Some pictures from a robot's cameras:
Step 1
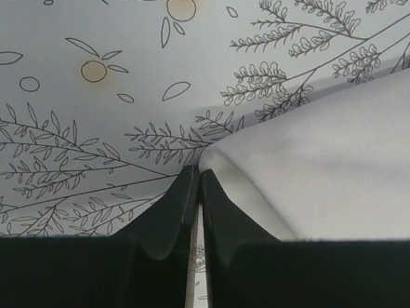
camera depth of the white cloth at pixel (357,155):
0.139 m
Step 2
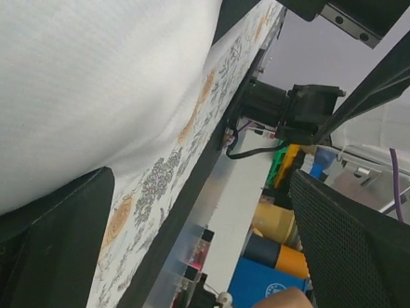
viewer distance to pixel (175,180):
0.332 m
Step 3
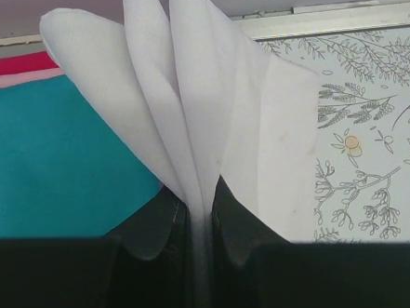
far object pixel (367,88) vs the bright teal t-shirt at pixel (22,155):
Pixel (367,88)
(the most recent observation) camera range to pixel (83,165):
0.260 m
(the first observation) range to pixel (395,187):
0.148 m
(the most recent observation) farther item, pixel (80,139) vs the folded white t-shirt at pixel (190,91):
Pixel (80,139)
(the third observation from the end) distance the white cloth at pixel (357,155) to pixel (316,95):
0.028 m
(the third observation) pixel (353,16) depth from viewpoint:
0.312 m
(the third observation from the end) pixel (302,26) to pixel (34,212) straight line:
0.128 m
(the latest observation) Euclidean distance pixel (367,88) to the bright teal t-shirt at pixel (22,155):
0.274 m
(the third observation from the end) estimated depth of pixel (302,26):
0.127 m
